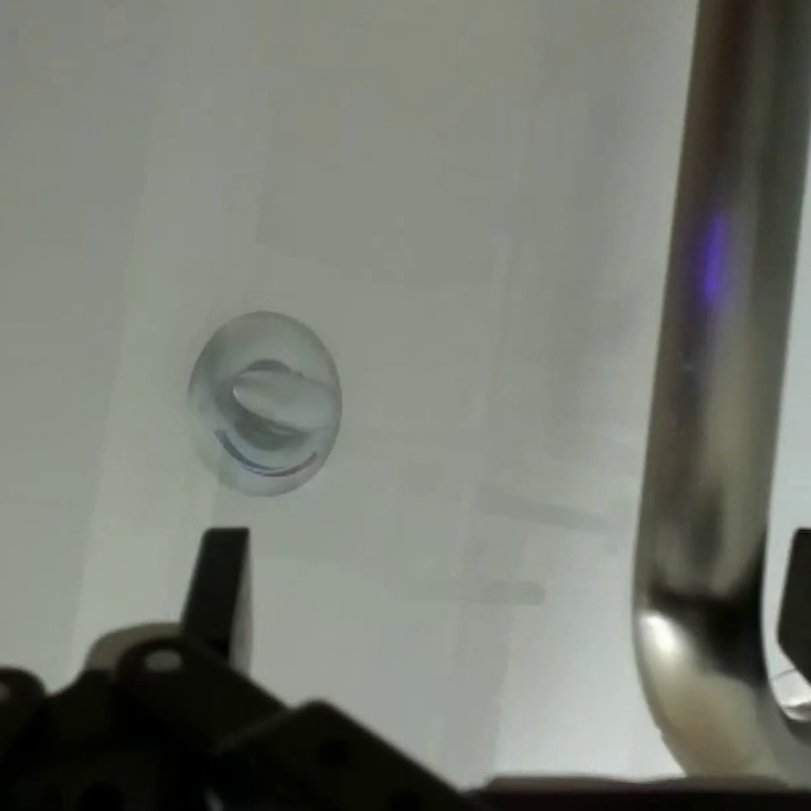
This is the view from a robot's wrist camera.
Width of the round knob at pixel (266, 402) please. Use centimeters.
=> Approximately 14.8 centimeters.
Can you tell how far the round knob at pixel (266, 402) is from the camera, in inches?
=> It's roughly 35.6 inches from the lens.
